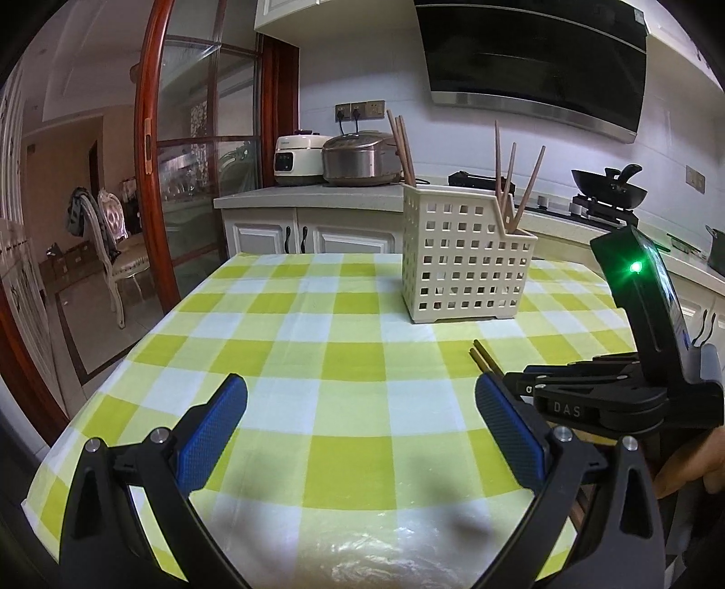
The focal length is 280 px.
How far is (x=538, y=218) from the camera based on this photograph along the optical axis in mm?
520

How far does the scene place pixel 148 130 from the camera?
0.651 metres

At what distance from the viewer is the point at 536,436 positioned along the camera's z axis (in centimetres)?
6.5

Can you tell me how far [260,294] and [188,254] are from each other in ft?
2.971

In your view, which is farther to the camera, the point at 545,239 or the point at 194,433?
the point at 545,239

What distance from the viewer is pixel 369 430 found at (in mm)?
185

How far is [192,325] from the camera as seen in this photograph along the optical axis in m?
0.308

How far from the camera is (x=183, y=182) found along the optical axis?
0.913m

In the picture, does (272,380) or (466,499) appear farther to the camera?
(272,380)

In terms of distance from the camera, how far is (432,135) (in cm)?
104.1

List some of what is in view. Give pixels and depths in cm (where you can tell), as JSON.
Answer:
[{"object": "chair", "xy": [131, 258], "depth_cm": 154.2}, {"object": "caddy", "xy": [466, 263], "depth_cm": 27.7}, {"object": "wok", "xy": [607, 185]}, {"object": "glass sliding door", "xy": [199, 181]}]

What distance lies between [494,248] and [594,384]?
193mm

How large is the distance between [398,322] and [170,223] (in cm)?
105.5

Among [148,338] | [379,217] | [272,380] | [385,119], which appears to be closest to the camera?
[272,380]

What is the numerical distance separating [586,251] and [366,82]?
3.837 feet

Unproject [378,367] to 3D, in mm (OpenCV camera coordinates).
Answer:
(15, 63, 249)

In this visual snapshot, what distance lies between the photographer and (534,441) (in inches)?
2.50

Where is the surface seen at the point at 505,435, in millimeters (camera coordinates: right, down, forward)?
(50, 48, 80)
